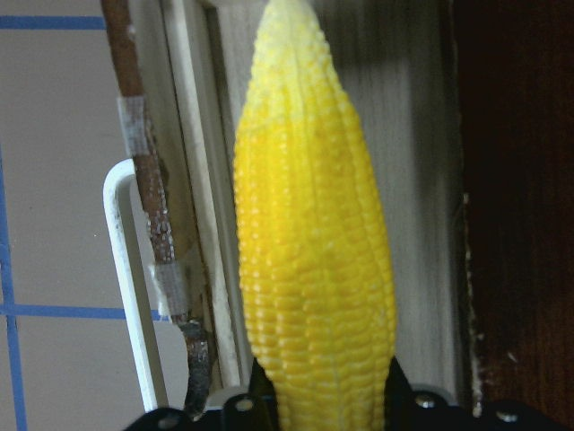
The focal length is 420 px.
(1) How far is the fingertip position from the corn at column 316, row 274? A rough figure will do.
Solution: My estimate: 6 centimeters.
